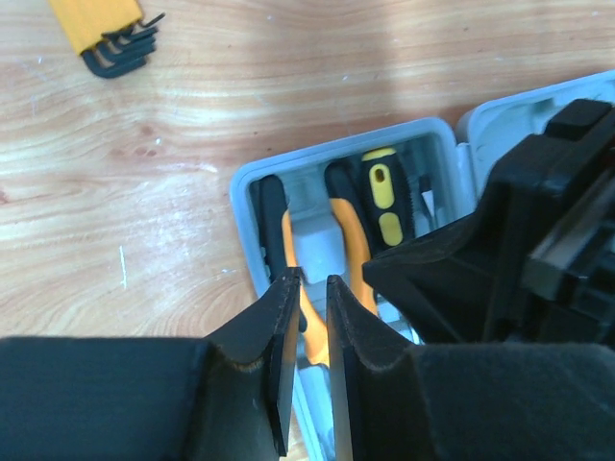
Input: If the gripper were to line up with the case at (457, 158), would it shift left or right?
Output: right
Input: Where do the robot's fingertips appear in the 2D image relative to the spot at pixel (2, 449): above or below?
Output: above
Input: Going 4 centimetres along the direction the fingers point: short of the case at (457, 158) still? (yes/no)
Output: yes
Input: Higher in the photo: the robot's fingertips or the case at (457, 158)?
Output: the case at (457, 158)
